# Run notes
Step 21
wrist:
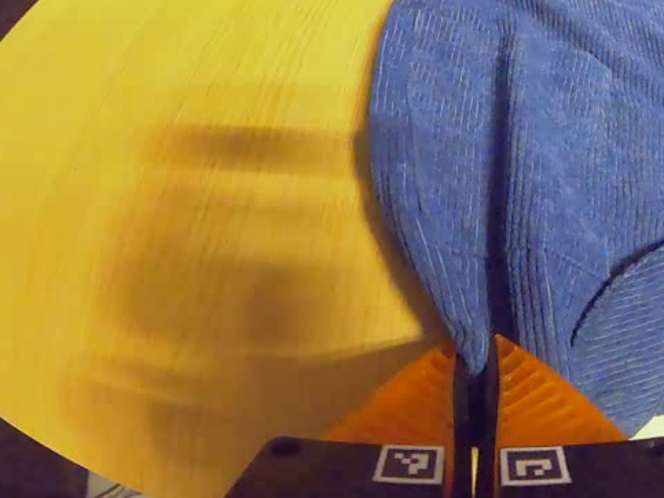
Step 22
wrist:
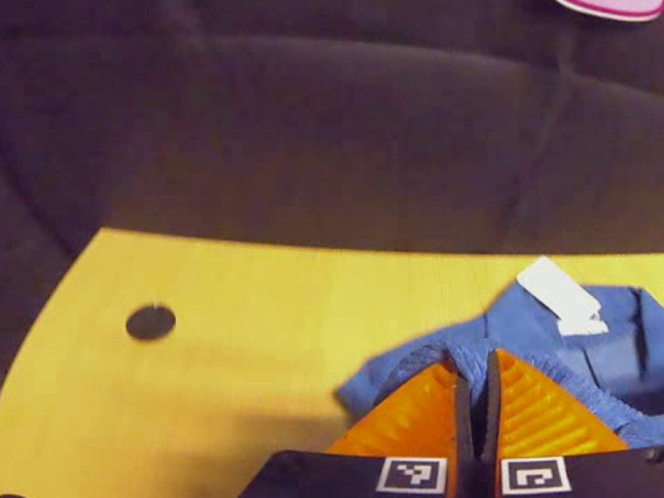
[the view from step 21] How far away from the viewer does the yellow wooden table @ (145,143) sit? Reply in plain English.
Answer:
Seen from the camera, the yellow wooden table @ (145,143) lies at a depth of 8.8 inches.
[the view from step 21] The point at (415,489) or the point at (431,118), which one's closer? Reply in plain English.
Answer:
Out of the point at (431,118) and the point at (415,489), closest to the camera is the point at (415,489).
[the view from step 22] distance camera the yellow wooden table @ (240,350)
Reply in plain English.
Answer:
The camera is separated from the yellow wooden table @ (240,350) by 16.5 inches.
